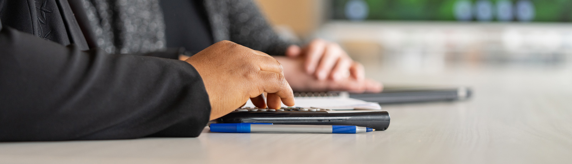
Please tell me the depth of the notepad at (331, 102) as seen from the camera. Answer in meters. ~0.63 m.
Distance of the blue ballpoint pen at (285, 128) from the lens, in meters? ~0.49 m.
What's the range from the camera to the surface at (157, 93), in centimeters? ~44 cm.
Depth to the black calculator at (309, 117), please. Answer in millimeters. ~499 mm.
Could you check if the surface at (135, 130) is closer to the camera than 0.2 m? No.
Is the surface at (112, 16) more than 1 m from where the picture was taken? No.
